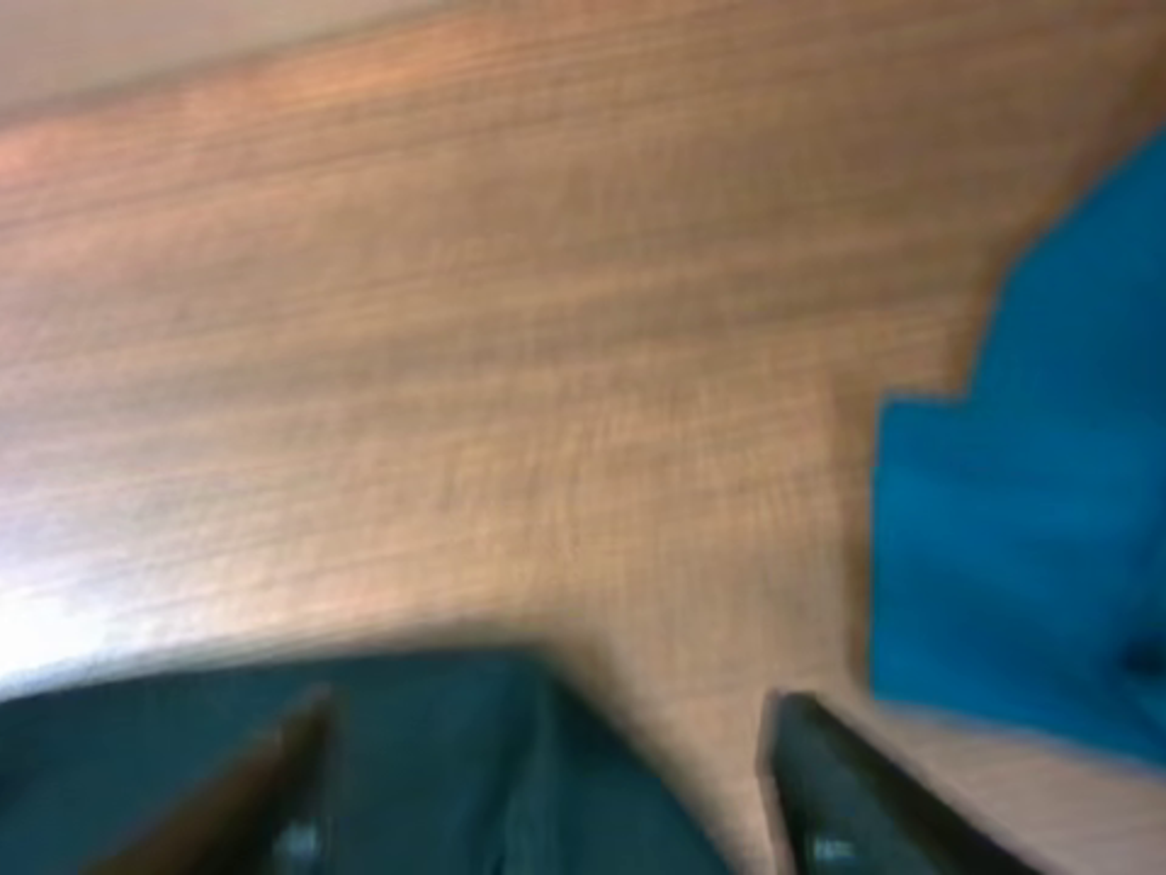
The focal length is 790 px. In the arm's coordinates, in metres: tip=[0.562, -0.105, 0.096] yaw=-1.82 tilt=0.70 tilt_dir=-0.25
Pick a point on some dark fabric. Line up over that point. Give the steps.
Dark fabric: pixel (489, 781)
Where the gripper would land: (576, 687)
Offset right in the picture ~ -0.020 m
Offset up in the picture ~ -0.022 m
Picture right, in the arm's axes = (cos(yaw), sin(yaw)) = (cos(-1.82), sin(-1.82)) = (-0.247, -0.969)
Picture up, in the arm's axes = (-sin(yaw), cos(yaw)) = (0.969, -0.247)
Move = offset right * picture right + offset up * picture up = -0.020 * (-0.247, -0.969) + (-0.022) * (0.969, -0.247) = (-0.016, 0.025) m
Goal = tip + move = (0.562, -0.105) + (-0.016, 0.025) = (0.546, -0.080) m
Length of the move = sqrt((-0.016)**2 + 0.025**2) = 0.030 m
Lined up already (within 0.02 m)? 0.030 >= 0.02, so no
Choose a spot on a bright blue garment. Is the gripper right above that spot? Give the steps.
Bright blue garment: pixel (1121, 497)
Where the gripper would land: (576, 687)
Offset right in the picture ~ 0.137 m
Offset up in the picture ~ 0.046 m
Picture right, in the arm's axes = (cos(yaw), sin(yaw)) = (cos(-1.82), sin(-1.82)) = (-0.247, -0.969)
Picture up, in the arm's axes = (-sin(yaw), cos(yaw)) = (0.969, -0.247)
Move = offset right * picture right + offset up * picture up = 0.137 * (-0.247, -0.969) + 0.046 * (0.969, -0.247) = (0.011, -0.144) m
Goal = tip + move = (0.562, -0.105) + (0.011, -0.144) = (0.573, -0.249) m
Length of the move = sqrt(0.011**2 + (-0.144)**2) = 0.144 m
Lined up (within 0.02 m)? 0.144 >= 0.02, so no
